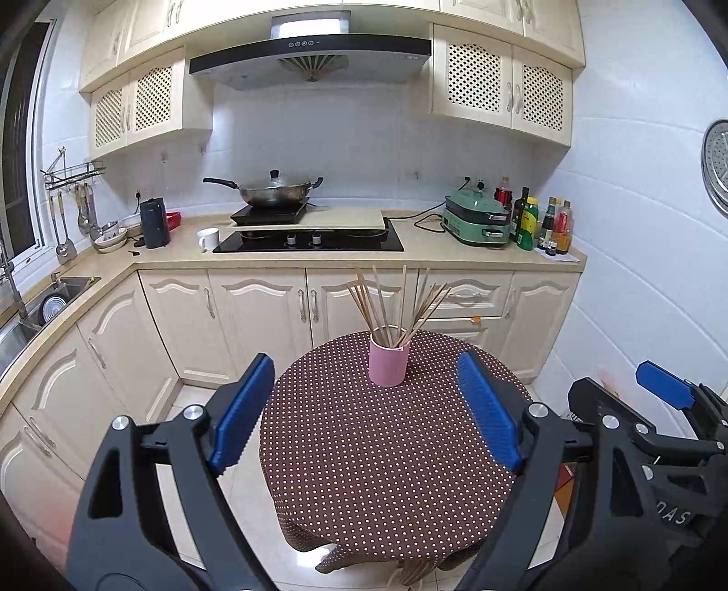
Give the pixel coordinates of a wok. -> (273, 191)
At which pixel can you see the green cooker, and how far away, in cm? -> (478, 221), 106.7 cm
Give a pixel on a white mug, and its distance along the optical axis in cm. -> (208, 240), 100.2 cm
